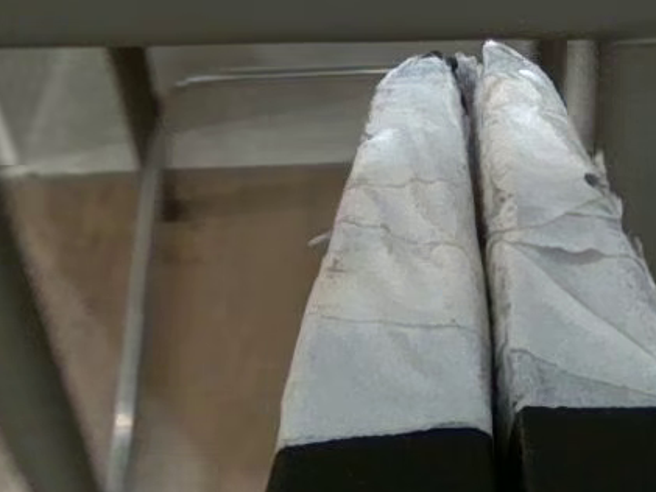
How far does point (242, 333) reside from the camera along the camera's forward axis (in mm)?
948

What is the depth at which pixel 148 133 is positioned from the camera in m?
0.97

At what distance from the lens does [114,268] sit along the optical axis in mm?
1011

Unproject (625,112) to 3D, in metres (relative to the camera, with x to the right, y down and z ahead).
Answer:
(0.123, -0.056, 0.413)

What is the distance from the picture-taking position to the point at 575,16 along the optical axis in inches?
14.63

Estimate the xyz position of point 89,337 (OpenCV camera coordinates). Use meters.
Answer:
(-0.220, 0.082, 0.960)

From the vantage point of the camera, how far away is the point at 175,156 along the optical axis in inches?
43.44

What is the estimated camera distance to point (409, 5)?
37.1 cm

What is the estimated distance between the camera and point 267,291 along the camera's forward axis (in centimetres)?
97.7

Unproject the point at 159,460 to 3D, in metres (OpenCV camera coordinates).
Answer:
(-0.140, 0.176, 0.876)

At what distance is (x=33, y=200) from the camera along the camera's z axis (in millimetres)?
1078

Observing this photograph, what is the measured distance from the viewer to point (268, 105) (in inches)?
45.01
